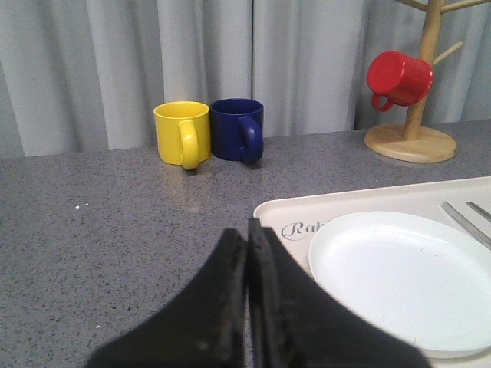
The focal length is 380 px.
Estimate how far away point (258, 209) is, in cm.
46.4
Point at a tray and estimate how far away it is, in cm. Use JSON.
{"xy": [295, 218], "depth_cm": 46.4}
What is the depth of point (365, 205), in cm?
48.7
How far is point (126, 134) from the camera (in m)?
0.656
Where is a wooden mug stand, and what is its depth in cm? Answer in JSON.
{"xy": [411, 142], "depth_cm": 64.7}
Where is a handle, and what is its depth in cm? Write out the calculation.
Location: (189, 156)
Opposite edges: (187, 120), (191, 169)
Size in pixels = sqrt((191 - 187)^2 + (169 - 120)^2) = 49 px
True size ≈ 7.4 cm
Depth = focal length * true size / size in pixels = 380 * 7.4 / 49 = 57.4 cm
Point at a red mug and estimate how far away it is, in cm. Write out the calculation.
Location: (401, 78)
Opposite edges: (368, 84), (432, 71)
Size in pixels = sqrt((432 - 368)^2 + (84 - 71)^2) = 65 px
True size ≈ 9.2 cm
Depth = focal length * true size / size in pixels = 380 * 9.2 / 65 = 53.8 cm
